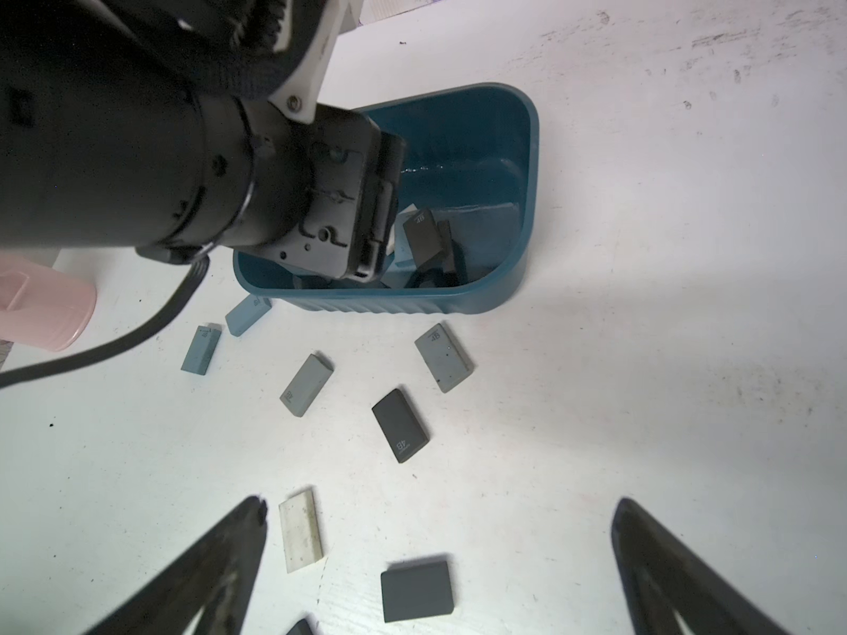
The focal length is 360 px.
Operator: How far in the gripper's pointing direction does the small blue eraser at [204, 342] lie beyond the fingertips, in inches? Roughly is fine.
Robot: 10 in ahead.
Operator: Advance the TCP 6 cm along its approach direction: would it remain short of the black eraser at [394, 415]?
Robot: Yes.
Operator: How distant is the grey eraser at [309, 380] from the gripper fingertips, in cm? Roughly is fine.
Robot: 23 cm in a straight line.
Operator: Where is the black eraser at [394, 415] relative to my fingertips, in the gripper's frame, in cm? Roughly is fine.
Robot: The TCP reaches the black eraser at [394, 415] after a tool-frame translation of 3 cm to the left, 9 cm down and 14 cm forward.
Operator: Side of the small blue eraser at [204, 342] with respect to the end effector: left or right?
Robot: The answer is left.
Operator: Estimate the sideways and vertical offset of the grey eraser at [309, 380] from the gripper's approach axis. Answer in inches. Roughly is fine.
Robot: The sideways and vertical offset from the gripper's axis to the grey eraser at [309, 380] is 4 in to the left and 4 in down.
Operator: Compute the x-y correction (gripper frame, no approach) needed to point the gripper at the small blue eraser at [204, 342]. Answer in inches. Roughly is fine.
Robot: It's 9 in to the left and 4 in down in the gripper's frame.
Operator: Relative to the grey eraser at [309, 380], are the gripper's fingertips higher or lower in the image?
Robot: The gripper's fingertips are lower in the image.
